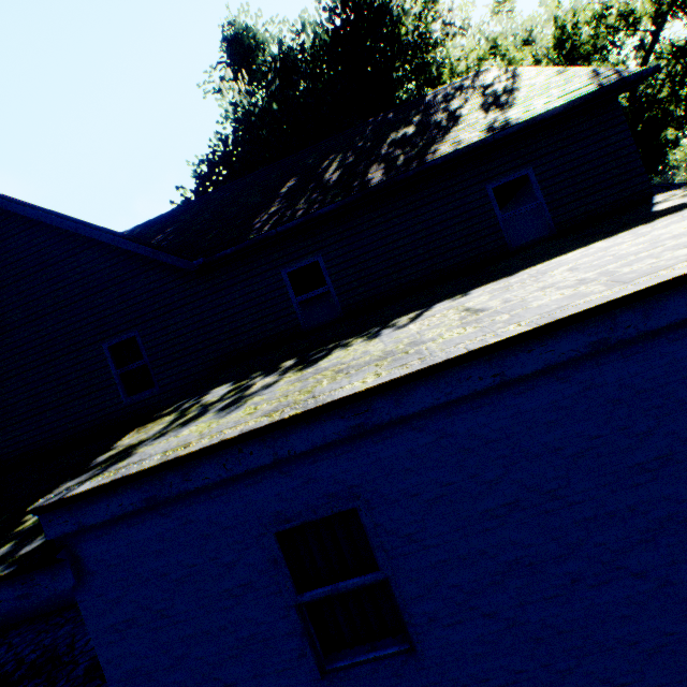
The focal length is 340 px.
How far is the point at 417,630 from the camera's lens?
122 inches

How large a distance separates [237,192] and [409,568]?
1224 cm

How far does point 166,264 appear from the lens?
8500 mm

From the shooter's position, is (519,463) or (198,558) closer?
(519,463)

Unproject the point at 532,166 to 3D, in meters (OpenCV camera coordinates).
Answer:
(4.15, -3.87, 7.52)

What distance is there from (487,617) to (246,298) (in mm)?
7300

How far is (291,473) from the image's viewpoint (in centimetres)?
317

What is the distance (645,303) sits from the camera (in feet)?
9.00

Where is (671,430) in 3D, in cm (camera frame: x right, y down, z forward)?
(268, 72, 281)

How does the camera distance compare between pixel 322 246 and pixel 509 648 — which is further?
pixel 322 246

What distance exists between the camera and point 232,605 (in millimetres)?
3273

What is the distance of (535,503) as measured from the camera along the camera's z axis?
9.66 feet

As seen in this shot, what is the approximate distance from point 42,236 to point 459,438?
11110mm

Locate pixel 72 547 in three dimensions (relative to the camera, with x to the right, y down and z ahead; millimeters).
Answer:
(-2709, 2044, 3434)

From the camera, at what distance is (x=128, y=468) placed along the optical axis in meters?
3.33

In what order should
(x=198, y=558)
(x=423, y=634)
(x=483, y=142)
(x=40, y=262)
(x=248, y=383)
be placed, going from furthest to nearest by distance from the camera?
(x=40, y=262), (x=483, y=142), (x=248, y=383), (x=198, y=558), (x=423, y=634)

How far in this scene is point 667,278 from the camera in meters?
2.65

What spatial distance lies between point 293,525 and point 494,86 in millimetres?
12585

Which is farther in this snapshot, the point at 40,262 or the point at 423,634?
the point at 40,262

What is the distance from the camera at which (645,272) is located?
2.97m

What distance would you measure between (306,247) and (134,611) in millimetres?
6921

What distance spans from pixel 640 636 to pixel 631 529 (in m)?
0.91

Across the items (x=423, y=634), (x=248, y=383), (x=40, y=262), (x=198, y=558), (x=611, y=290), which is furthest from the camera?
(x=40, y=262)
